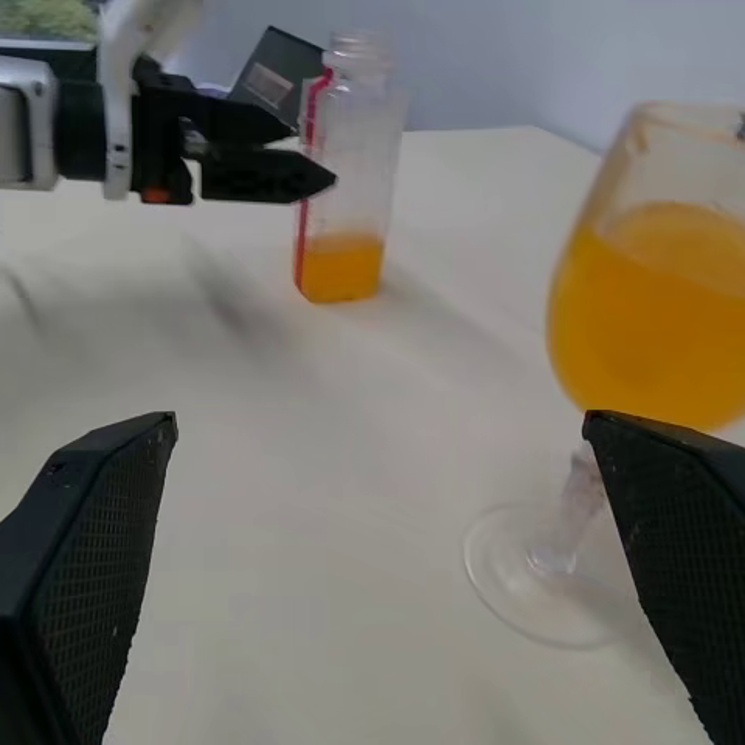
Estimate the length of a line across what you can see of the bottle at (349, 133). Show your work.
Physical size ≈ 16.6 cm
Endpoints: (324, 302), (365, 33)
Size in the image = √((365 - 324)² + (302 - 33)²) = 272 px
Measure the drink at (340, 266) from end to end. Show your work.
Physical size ≈ 6.0 cm
Endpoints: (295, 266), (381, 266)
Size in the image = 381 - 295 = 86 px
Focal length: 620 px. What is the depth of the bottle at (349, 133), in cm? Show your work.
Distance = focal length × physical size / size in the image = 620 × 16.6 / 272 = 37.8 cm
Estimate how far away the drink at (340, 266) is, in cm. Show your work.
Distance = focal length × physical size / size in the image = 620 × 6.0 / 86 = 43.3 cm
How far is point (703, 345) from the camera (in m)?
0.153
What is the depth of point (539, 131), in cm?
84.5
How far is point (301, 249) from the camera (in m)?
0.404
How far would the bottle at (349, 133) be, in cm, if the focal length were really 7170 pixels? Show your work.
Distance = focal length × physical size / size in the image = 7170 × 16.6 / 272 = 437.6 cm
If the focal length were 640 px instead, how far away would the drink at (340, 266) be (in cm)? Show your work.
Distance = focal length × physical size / size in the image = 640 × 6.0 / 86 = 44.7 cm
